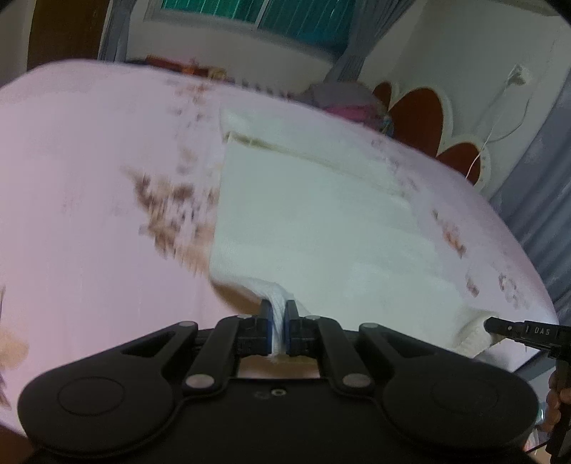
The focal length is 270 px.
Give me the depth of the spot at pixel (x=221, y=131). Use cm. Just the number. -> 43.0
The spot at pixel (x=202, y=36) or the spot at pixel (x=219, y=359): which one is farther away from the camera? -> spot at pixel (x=202, y=36)
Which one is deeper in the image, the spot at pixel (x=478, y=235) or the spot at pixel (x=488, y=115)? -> spot at pixel (x=488, y=115)
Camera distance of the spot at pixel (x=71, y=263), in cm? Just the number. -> 17.2
